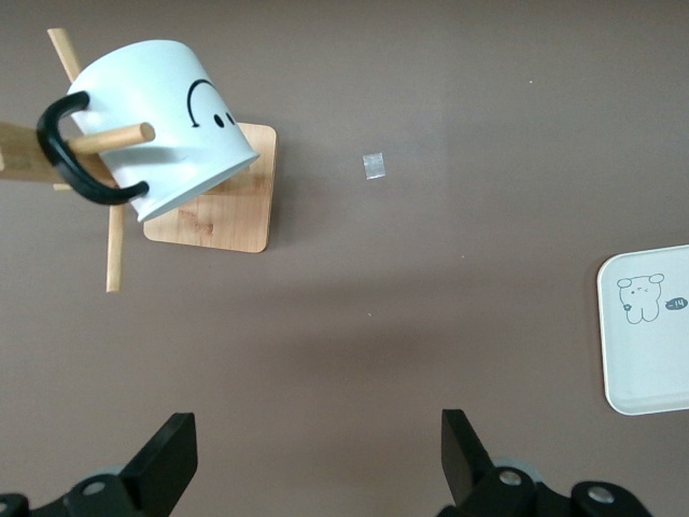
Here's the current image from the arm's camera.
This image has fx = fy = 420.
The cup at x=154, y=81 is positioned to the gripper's left.
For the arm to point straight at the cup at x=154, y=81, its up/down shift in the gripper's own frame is 0.16 meters up.
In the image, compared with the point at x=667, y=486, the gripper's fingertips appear higher.
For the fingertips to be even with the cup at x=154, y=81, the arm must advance 0.09 meters.
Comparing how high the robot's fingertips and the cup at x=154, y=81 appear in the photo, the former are lower.
